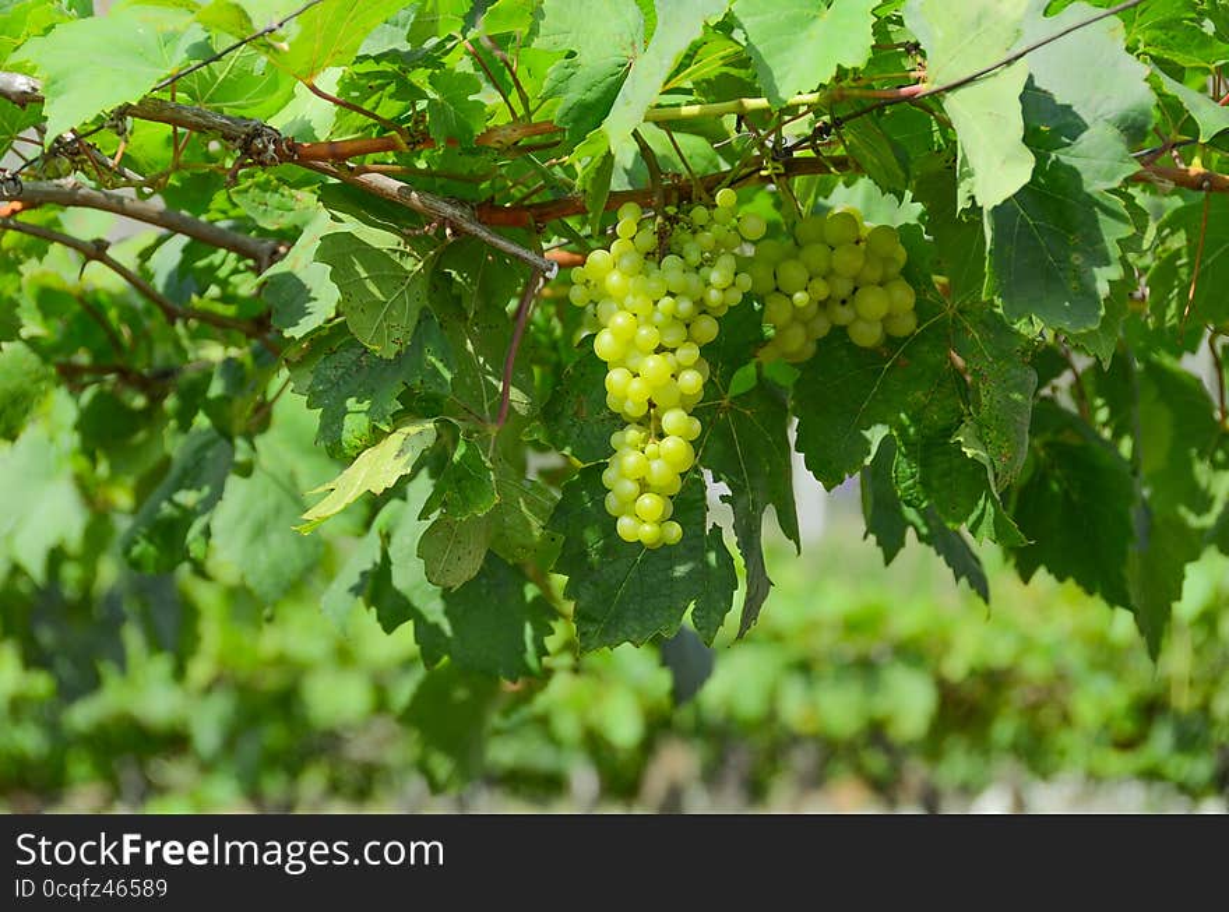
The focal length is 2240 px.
- How far off is the grape leaf at (x=749, y=456) from whoever took this picture?
a. 3.14 m
b. 1.27 m
c. 2.00 m
d. 4.94 m
- b
- Compare the point at (x=1097, y=183) with the point at (x=457, y=619): which one is closer to the camera?
a. the point at (x=457, y=619)
b. the point at (x=1097, y=183)
- b
- how far is the grape bunch at (x=661, y=345) from the grape stem at (x=517, y=344) in real life
a. 0.18 m
b. 0.04 m
c. 0.09 m
- c
